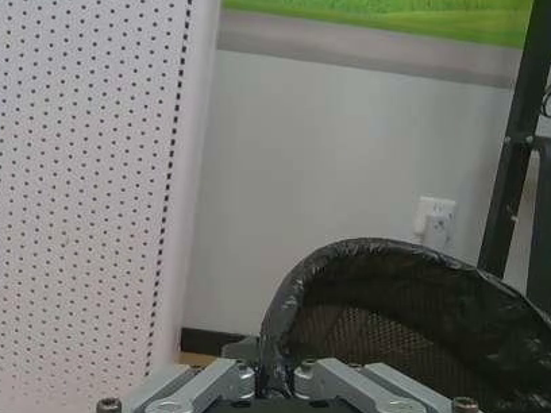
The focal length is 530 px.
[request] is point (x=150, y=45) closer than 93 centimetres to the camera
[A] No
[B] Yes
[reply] B
